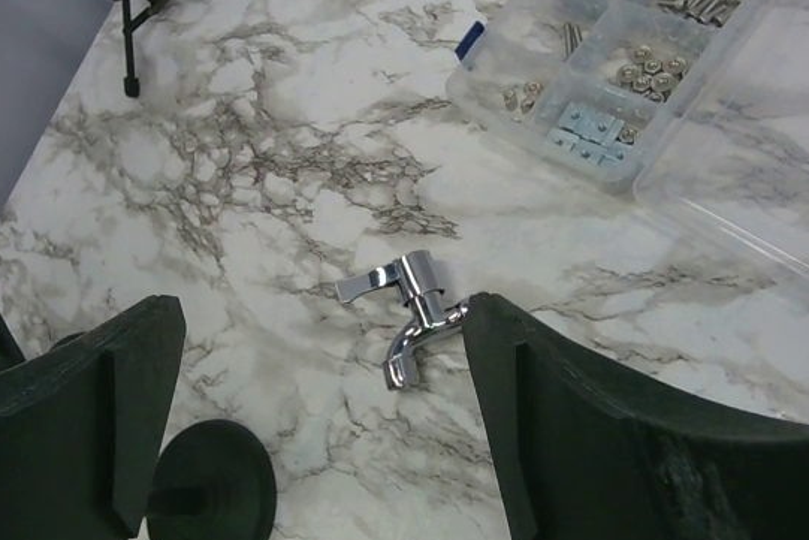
**Question:** Determine if the round-based stand at (213,503) is positioned left of the end effector.
**Answer:** Yes.

**Question:** What's the remaining forward stroke to the round-based stand at (213,503)? Report lengths in cm. Number only.
**Answer:** 3.5

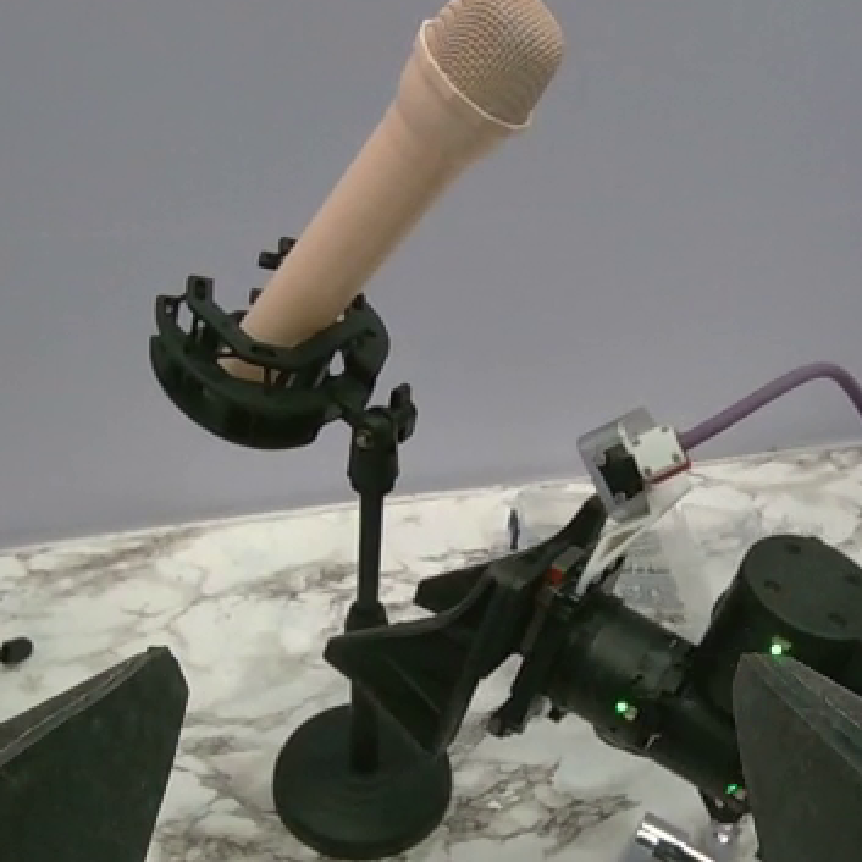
**Question:** What's the remaining forward stroke to the microphone at (479,72)? Report lengths in cm. Number only.
**Answer:** 25.3

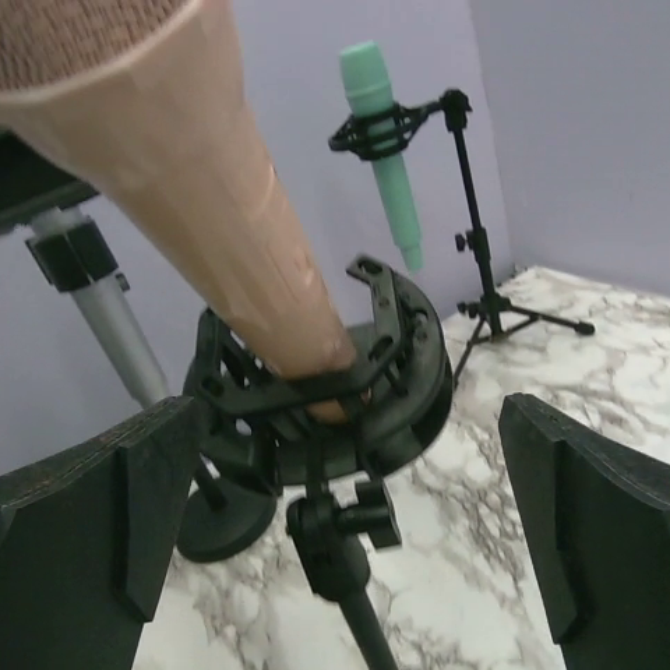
**Question:** What's the remaining forward stroke to the microphone at (362,63)? Report lengths in cm. Number only.
**Answer:** 42.5

